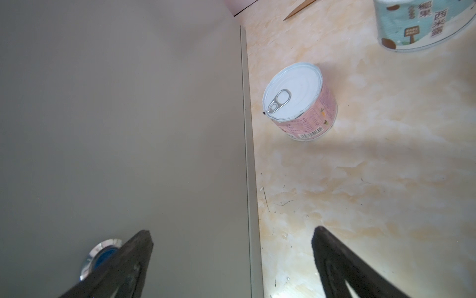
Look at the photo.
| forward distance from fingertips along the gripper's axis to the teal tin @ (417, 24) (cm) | 12.9 |
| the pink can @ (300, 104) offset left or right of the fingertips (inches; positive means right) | 3.1 |
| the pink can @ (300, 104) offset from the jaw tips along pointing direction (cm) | 12.1 |
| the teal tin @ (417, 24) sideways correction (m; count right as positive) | 0.184 |
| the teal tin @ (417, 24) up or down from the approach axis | up |
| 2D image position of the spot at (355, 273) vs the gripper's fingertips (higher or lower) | lower |
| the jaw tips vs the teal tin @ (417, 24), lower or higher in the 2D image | lower |
